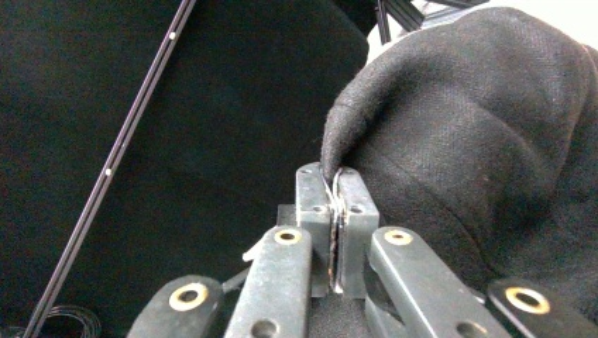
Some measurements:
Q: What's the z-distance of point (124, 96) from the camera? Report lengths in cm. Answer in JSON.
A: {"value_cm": 107.5}
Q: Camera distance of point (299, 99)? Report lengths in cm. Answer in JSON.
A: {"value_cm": 143.2}
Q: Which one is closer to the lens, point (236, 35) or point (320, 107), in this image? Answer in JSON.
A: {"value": "point (236, 35)"}
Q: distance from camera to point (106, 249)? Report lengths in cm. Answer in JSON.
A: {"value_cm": 117.6}
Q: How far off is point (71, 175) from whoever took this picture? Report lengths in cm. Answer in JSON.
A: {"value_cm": 105.0}
